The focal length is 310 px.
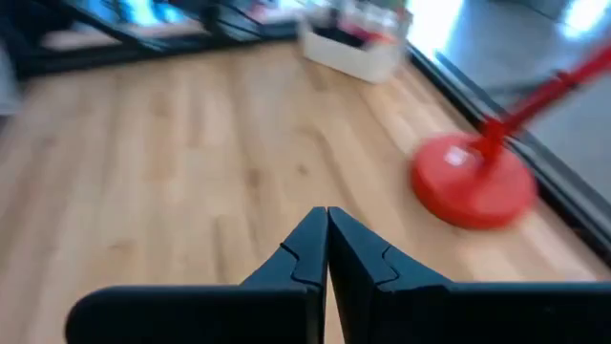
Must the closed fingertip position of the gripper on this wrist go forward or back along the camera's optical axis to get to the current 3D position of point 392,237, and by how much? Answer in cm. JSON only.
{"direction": "forward", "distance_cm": 24.7}

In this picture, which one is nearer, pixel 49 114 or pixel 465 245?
pixel 465 245

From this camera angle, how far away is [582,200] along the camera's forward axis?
1.207 feet

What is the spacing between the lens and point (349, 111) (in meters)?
0.510

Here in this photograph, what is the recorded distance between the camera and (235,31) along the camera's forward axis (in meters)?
0.646

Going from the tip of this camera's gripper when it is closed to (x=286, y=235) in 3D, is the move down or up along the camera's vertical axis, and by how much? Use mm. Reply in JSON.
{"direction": "down", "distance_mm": 58}

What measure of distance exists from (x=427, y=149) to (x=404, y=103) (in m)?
0.138

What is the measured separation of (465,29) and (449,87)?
2480 mm

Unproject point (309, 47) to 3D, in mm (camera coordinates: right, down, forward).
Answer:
(11, -233, 595)

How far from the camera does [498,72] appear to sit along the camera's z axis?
2093 millimetres

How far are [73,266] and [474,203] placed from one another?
455mm

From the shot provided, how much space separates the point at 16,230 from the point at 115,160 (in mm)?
137

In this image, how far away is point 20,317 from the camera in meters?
0.304

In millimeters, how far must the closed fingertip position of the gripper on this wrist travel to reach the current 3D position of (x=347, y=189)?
297

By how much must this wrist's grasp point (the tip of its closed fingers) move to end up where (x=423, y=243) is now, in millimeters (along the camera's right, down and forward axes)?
(124, 65, 241)

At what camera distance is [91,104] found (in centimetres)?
53.7

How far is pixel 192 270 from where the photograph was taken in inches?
13.13

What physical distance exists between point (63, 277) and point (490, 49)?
2761mm

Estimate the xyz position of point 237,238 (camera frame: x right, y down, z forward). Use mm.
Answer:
(-77, 80, 359)

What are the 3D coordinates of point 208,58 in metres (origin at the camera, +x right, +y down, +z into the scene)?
(-0.195, -0.225, 0.632)

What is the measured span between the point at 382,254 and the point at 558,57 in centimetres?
289.3

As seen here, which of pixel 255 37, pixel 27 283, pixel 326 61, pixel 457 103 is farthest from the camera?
pixel 255 37

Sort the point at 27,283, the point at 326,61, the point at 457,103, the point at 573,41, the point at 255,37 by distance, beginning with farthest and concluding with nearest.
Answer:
1. the point at 573,41
2. the point at 255,37
3. the point at 326,61
4. the point at 457,103
5. the point at 27,283

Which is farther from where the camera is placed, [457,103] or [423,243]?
[457,103]

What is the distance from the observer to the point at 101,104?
537mm

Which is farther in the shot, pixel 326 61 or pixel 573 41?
pixel 573 41

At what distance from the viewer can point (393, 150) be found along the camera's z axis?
44.7 cm
